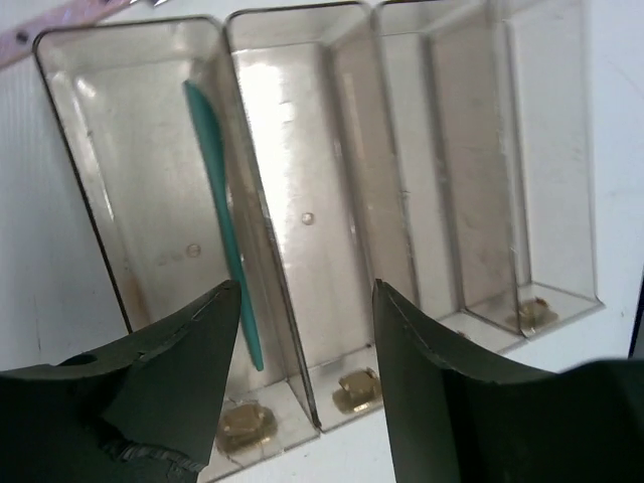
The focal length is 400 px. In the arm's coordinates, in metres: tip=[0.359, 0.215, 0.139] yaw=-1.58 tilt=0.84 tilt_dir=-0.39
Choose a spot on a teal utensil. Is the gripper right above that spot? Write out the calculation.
Teal utensil: pixel (204, 120)
Spot straight below the gripper: (244, 251)
Gap right in the picture ≈ -0.024 m
Gap up in the picture ≈ 0.081 m
Picture right, in the arm's axes = (cos(yaw), sin(yaw)) = (cos(-1.58), sin(-1.58)) = (-0.009, -1.000)
Picture up, in the arm's axes = (-sin(yaw), cos(yaw)) = (1.000, -0.009)
Move = gap right * picture right + gap up * picture up = -0.024 * (-0.009, -1.000) + 0.081 * (1.000, -0.009) = (0.081, 0.023) m
Goal = tip + move = (0.359, 0.215) + (0.081, 0.023) = (0.440, 0.238) m
Distance to move = sqrt(0.081^2 + 0.023^2) = 0.084 m
Lined up (within 0.02 m)? 0.084 >= 0.02, so no
